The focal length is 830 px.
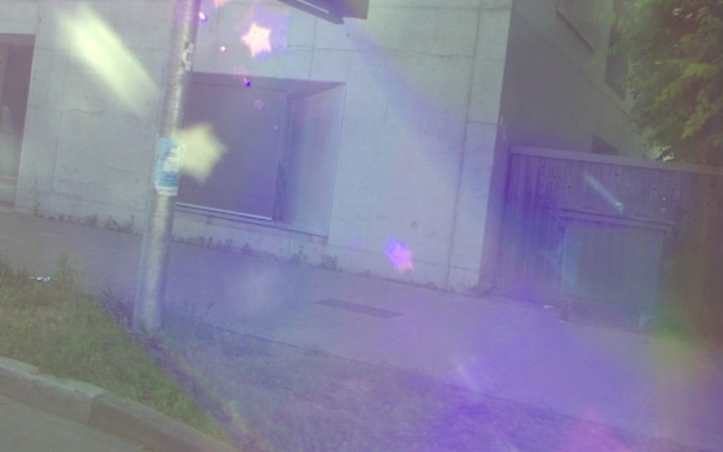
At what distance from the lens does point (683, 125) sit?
29.2 ft

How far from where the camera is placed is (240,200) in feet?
41.5

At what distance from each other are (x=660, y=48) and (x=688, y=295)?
3401 millimetres

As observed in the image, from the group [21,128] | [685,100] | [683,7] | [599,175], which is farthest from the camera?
[21,128]

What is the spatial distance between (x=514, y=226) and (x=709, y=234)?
7.60 ft

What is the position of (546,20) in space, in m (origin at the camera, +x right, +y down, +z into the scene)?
(2.68, -2.90, 12.25)

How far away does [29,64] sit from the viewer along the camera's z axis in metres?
17.2

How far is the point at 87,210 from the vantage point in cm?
1359

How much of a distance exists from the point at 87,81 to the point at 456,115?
6.57 m

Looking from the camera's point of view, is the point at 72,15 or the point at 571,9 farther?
the point at 571,9

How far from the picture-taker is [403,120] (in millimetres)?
11259

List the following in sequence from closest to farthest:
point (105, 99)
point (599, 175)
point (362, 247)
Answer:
point (599, 175) → point (362, 247) → point (105, 99)

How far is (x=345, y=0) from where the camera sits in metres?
6.81

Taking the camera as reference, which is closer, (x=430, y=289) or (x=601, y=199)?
(x=601, y=199)

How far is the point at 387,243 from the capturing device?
1136 cm

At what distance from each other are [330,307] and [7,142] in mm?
10991

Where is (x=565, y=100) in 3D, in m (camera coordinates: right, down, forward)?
(3.37, -2.04, 14.08)

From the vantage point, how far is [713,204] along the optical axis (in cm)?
1029

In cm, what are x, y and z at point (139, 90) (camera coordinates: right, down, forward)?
(-363, -212, 1314)

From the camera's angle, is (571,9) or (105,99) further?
(571,9)

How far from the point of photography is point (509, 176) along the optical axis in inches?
452

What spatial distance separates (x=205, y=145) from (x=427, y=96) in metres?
3.81

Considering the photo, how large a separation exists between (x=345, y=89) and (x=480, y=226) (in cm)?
265
